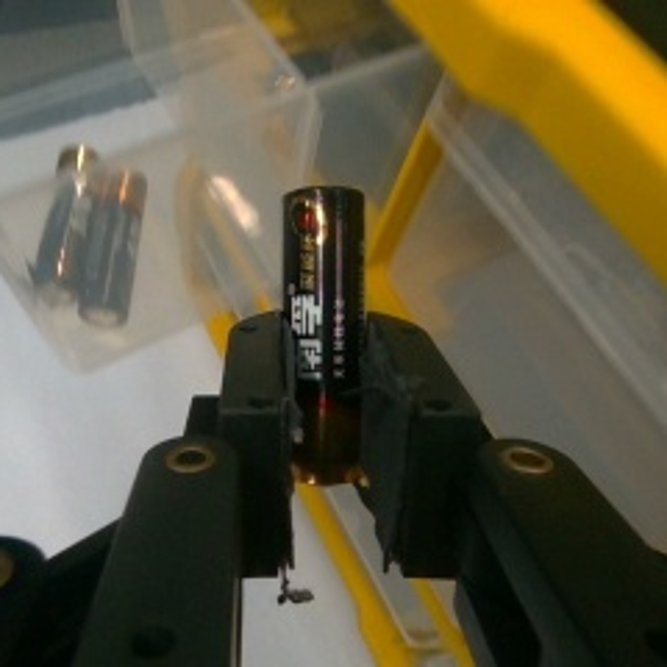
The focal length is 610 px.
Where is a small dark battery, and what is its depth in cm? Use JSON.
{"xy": [323, 209], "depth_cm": 8.9}
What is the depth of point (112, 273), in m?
0.139
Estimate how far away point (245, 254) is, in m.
0.159
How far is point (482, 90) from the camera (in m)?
0.108
